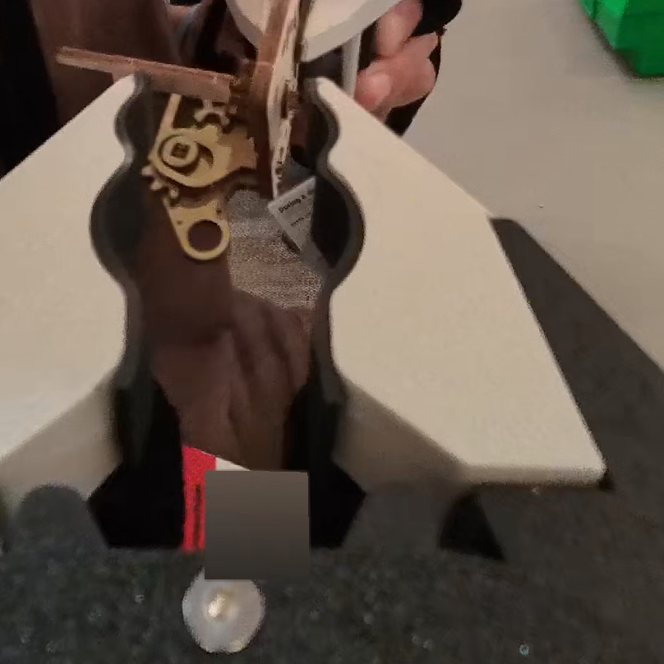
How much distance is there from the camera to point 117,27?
0.211m

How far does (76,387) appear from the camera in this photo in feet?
0.233

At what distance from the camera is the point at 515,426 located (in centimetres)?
7.5

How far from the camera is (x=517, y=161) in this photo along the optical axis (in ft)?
1.424

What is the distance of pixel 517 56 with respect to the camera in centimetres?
53.8

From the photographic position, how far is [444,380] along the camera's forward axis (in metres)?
0.078

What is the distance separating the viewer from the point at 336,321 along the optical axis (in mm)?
81

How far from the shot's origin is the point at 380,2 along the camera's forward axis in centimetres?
16.9
